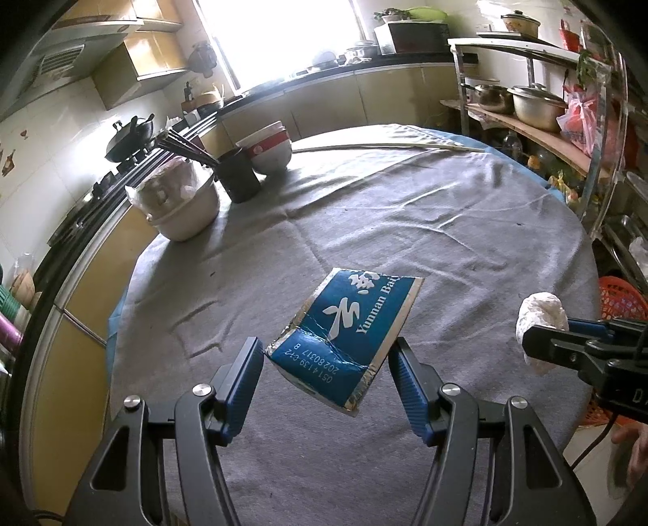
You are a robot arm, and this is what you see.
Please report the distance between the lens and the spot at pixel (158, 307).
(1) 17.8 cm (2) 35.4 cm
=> 2
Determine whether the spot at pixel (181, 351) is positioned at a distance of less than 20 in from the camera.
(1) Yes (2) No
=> 1
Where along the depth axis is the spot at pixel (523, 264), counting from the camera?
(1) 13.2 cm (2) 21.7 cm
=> 2
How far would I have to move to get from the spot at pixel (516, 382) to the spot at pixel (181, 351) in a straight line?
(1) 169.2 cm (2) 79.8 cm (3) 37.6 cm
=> 3
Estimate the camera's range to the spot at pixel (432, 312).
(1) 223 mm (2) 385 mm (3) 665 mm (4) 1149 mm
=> 1
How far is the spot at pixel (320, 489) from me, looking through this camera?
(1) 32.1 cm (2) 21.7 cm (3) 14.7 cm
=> 3
